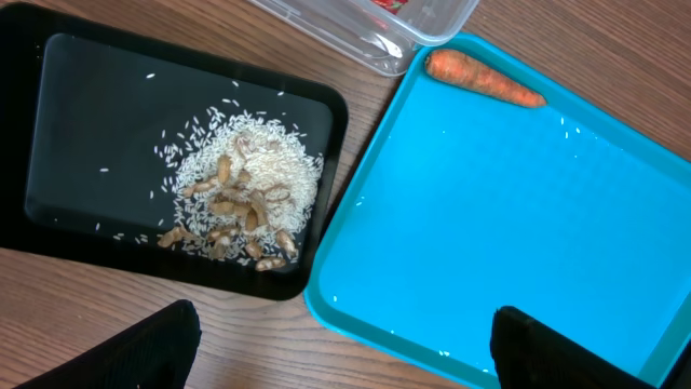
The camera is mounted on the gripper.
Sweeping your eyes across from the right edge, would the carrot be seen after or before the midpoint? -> Before.
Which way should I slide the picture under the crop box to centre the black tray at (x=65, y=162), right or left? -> Right.
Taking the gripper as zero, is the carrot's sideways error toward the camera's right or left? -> Right.
